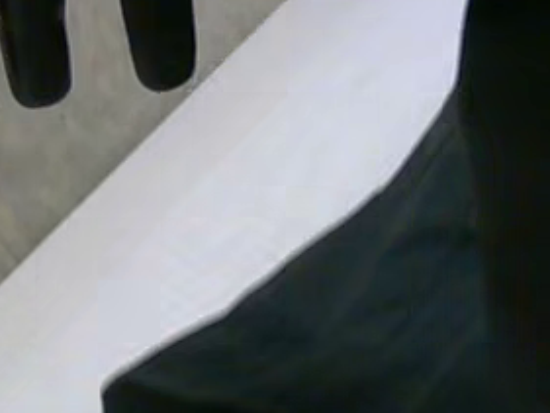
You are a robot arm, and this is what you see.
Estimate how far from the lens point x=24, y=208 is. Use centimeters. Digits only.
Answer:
57.6
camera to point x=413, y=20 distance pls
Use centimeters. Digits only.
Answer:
48.2
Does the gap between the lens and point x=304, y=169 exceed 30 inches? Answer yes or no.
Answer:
no
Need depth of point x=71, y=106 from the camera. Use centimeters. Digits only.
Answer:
61.1
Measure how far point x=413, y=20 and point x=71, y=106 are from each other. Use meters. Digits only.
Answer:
0.274
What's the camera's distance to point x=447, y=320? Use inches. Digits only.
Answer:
9.3
